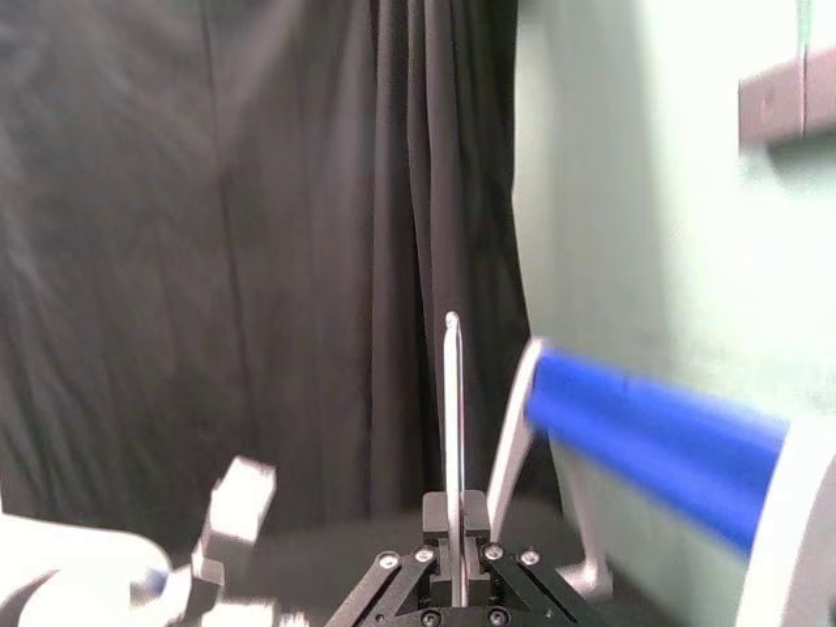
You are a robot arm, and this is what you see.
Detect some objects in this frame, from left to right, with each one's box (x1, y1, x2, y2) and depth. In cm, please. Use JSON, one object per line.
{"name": "black curtain", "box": [0, 0, 528, 549], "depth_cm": 119.2}
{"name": "blue and white rack", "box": [487, 340, 836, 627], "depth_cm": 26.1}

